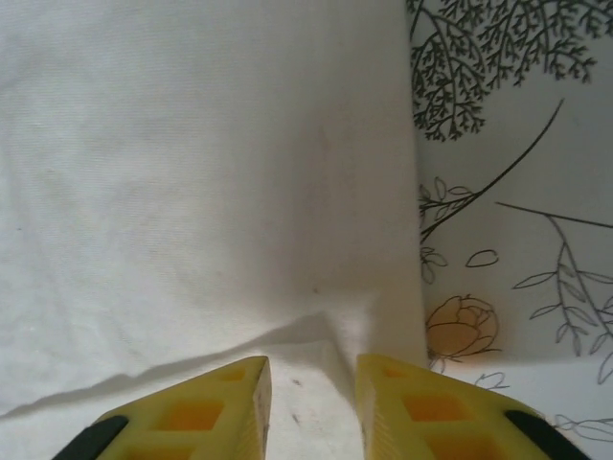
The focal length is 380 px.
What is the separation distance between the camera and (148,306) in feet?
0.39

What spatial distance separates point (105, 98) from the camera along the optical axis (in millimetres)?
98

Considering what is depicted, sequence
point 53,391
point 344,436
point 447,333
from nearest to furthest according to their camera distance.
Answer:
1. point 447,333
2. point 344,436
3. point 53,391

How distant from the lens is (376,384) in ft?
0.24

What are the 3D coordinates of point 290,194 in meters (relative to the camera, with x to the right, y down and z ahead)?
(-0.005, -0.009, 0.093)

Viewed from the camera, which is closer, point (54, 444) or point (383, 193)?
point (383, 193)

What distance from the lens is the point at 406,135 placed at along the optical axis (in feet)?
0.27

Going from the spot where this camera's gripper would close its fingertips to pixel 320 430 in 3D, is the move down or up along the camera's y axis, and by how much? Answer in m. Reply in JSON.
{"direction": "down", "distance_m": 0.028}

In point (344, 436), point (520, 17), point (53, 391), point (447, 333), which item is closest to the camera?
point (520, 17)

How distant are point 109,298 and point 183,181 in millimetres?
54

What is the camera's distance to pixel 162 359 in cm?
12.6

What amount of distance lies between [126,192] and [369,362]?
0.08 meters

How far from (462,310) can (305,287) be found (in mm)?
40

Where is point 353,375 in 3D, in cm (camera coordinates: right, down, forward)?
(1.3, 4.1, 10.6)

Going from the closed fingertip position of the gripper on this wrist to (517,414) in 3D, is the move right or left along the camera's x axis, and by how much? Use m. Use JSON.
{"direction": "right", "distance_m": 0.034}

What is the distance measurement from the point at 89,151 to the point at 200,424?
8.0 centimetres

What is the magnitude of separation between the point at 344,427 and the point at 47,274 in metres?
0.11

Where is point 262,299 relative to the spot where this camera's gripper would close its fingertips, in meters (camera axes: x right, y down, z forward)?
(-0.014, -0.016, 0.013)

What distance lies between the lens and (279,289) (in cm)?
10.3

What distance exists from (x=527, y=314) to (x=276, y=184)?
6.7cm

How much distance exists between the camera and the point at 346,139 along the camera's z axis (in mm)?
85

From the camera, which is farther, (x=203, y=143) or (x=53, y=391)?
(x=53, y=391)

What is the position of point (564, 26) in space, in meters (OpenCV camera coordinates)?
(0.046, -0.037, 0.067)

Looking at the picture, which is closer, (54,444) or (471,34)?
(471,34)

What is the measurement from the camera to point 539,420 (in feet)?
0.20

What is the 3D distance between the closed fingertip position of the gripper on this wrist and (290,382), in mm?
24

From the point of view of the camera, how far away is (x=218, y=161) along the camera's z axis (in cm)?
9.5
